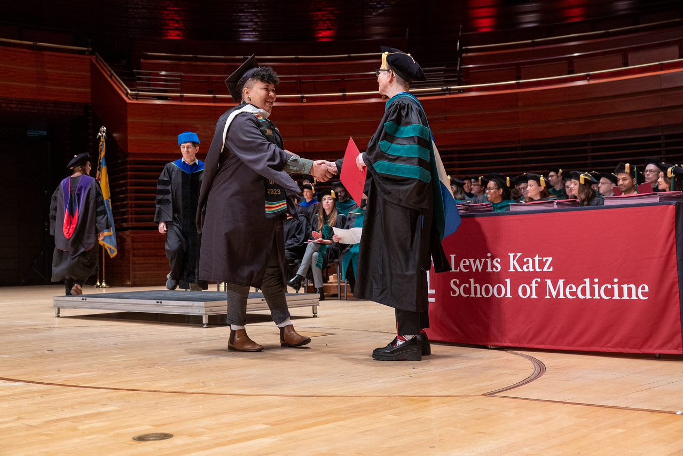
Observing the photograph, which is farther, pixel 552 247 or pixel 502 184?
pixel 502 184

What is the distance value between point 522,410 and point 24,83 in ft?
37.8

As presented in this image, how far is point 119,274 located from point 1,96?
11.6 ft

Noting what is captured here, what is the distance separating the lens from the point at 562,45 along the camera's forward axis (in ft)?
43.3

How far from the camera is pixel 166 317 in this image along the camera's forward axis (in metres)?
5.88

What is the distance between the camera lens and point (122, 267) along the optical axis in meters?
11.5

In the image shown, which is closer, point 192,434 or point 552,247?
point 192,434

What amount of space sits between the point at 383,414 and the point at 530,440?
48 centimetres

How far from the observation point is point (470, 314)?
12.1 ft

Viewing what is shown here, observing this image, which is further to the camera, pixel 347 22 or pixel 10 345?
pixel 347 22

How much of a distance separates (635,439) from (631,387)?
0.80 m

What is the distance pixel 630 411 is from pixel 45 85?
11.7 m

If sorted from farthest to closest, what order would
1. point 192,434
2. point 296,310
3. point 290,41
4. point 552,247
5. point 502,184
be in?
point 290,41
point 502,184
point 296,310
point 552,247
point 192,434

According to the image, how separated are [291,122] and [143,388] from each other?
9877mm

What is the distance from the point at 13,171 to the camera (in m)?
13.7

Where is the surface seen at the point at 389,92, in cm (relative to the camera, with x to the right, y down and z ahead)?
(24, -69, 341)

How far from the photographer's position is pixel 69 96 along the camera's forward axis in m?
11.9

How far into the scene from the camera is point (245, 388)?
247 centimetres

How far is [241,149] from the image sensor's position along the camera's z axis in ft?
11.4

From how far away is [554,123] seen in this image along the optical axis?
11.2 m

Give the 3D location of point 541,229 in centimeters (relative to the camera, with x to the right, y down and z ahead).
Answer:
(104, 1, 347)

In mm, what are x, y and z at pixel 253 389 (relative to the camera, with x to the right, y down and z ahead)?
(-319, 589, 2441)

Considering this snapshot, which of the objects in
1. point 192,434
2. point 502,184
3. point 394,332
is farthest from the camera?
point 502,184
